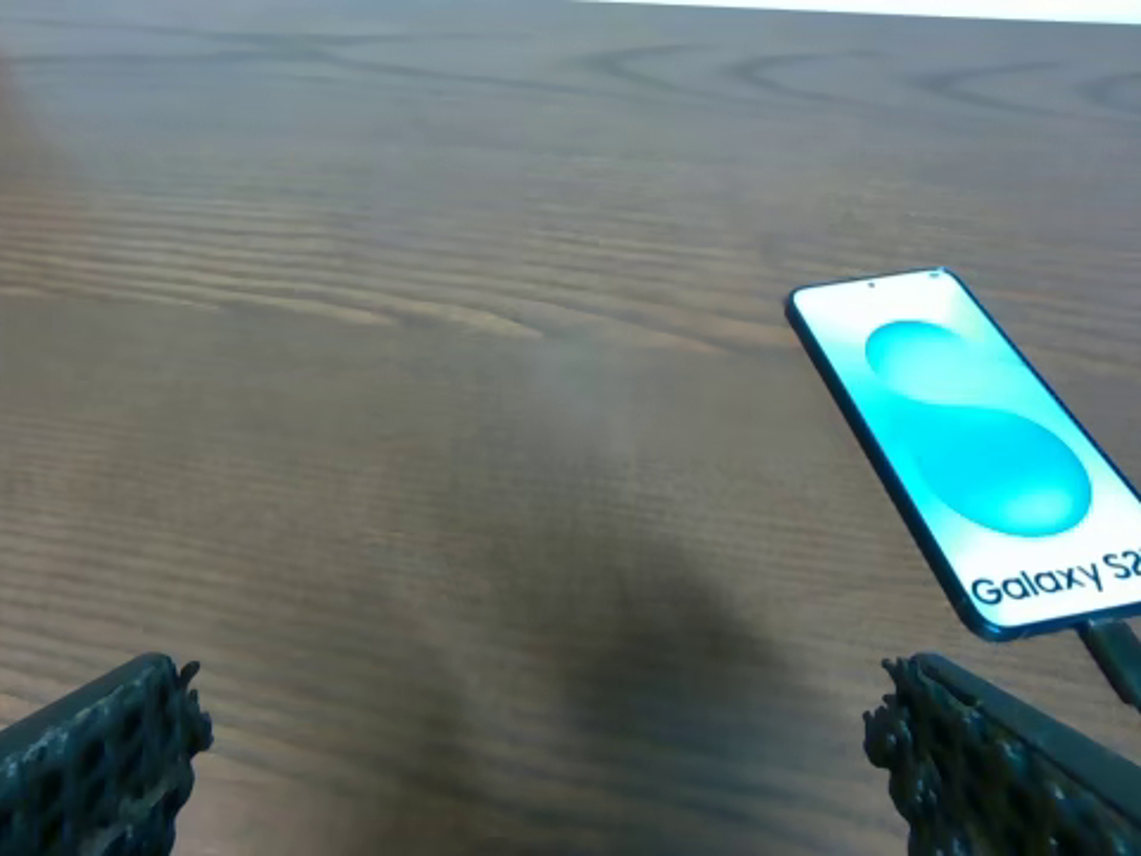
(1) how long the phone at x=1054, y=555 in real life
[mm] Tell me briefly.
Solution: The true length of the phone at x=1054, y=555, not its pixel size, is 155 mm.
